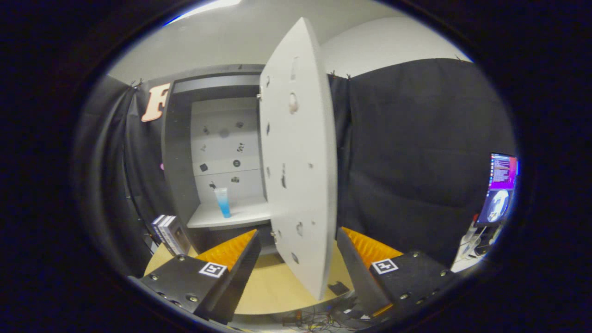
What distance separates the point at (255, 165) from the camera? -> Maybe 75.8 centimeters.
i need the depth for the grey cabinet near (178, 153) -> About 47.4 centimeters.
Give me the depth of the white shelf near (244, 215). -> Its depth is about 54.7 centimeters.
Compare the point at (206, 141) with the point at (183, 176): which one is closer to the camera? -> The point at (183, 176) is closer.
